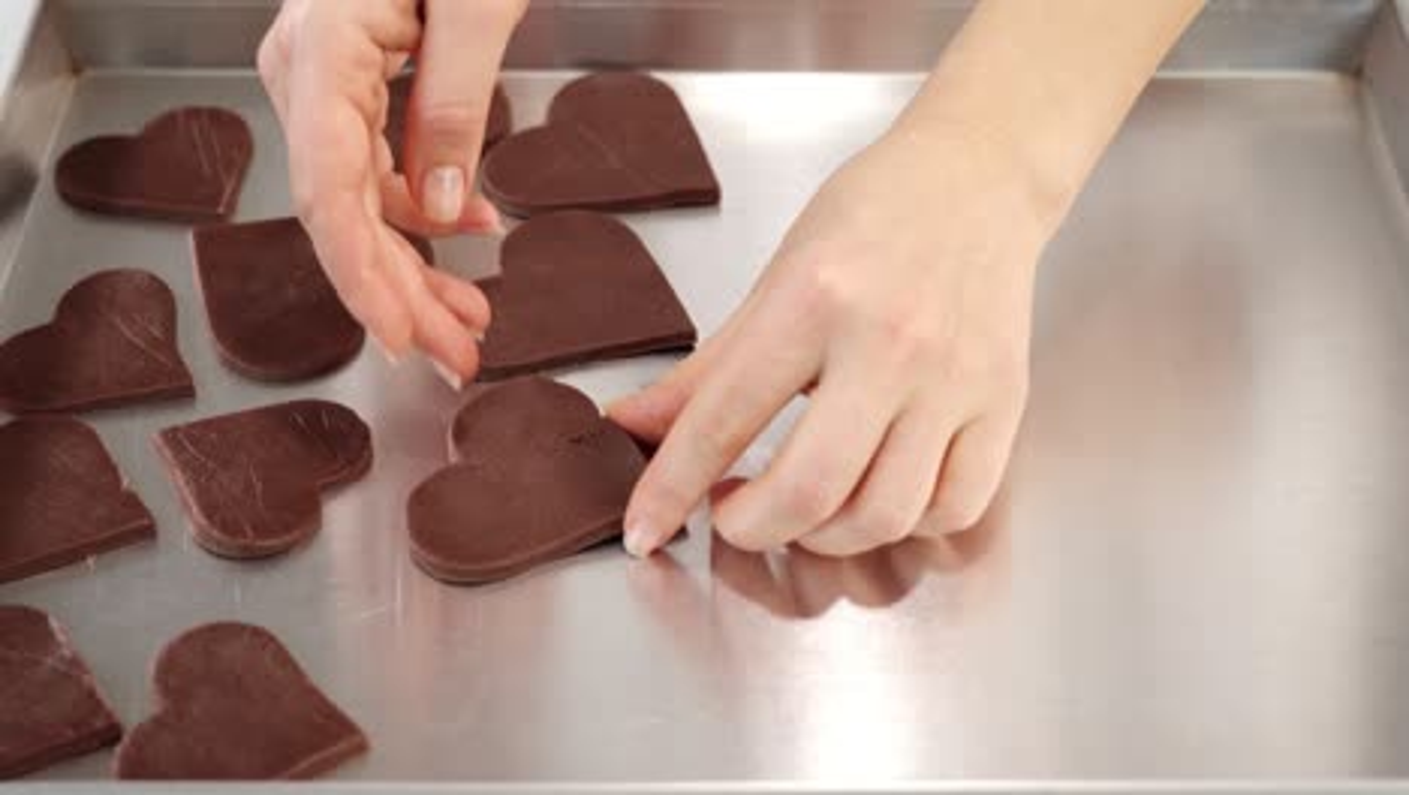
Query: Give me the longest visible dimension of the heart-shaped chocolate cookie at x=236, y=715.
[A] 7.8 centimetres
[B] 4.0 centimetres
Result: [A] 7.8 centimetres
